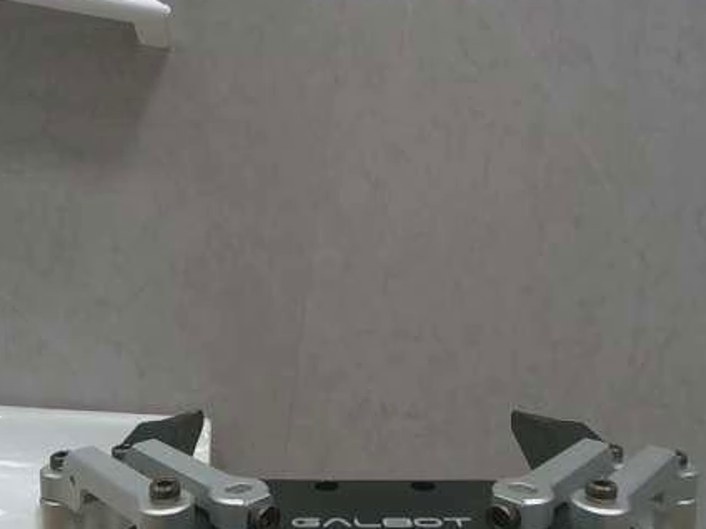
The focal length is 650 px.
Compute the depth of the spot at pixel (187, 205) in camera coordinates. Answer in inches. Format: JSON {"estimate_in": 25.0}
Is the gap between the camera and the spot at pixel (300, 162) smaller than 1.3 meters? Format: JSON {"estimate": true}
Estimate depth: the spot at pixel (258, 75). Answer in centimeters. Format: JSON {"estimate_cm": 63.6}
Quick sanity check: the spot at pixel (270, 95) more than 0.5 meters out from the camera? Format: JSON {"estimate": true}
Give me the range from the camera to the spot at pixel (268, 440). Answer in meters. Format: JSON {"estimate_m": 0.692}
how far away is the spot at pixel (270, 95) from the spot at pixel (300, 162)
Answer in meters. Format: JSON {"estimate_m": 0.072}
